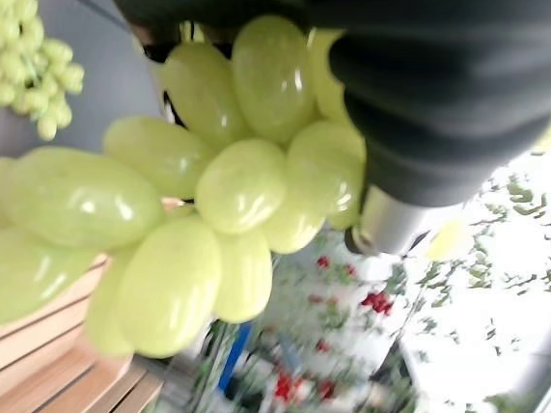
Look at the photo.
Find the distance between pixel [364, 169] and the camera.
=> 3.2 inches
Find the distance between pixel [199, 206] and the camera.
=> 3.5 inches
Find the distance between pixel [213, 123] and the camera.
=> 3.7 inches
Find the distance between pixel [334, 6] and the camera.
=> 2.1 inches
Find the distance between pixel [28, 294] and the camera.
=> 2.9 inches
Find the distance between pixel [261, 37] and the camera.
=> 3.1 inches
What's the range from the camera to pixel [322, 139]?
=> 3.4 inches
